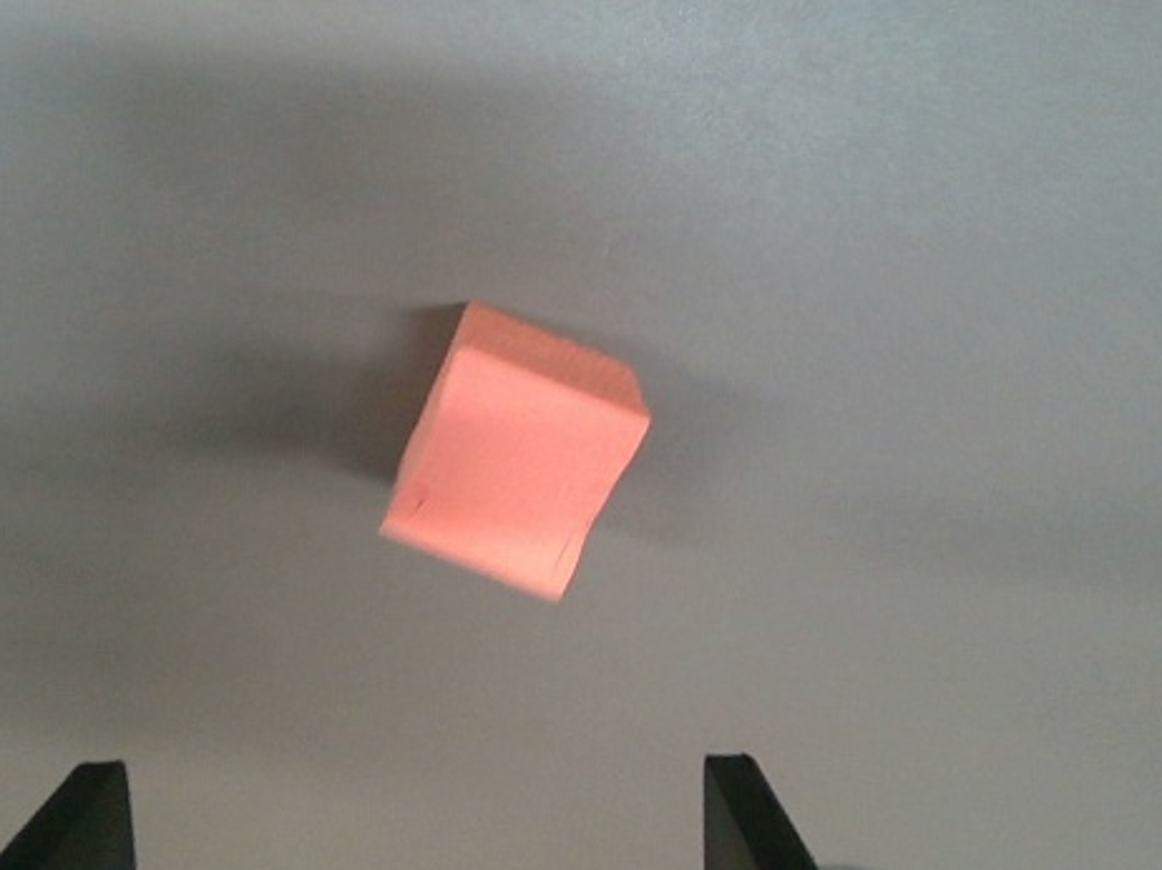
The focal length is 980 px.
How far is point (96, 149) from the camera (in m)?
0.326
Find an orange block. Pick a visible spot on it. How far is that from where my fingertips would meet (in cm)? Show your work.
Where the fingertips would meet: at (420, 778), depth ≈ 16.4 cm
Orange block: at (516, 453), depth ≈ 28.6 cm
Ahead = object depth - fingertip depth = 28.6 - 16.4 = 12.2 cm
Right of the fingertips ≈ 2.0 cm
Down from the fingertips ≈ -5.1 cm
Distance = √(ahead² + right² + down²) = √(12.2² + 2.0² + (-5.1)²) = 13.4 cm
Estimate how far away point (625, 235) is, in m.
0.327
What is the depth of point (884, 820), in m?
0.407
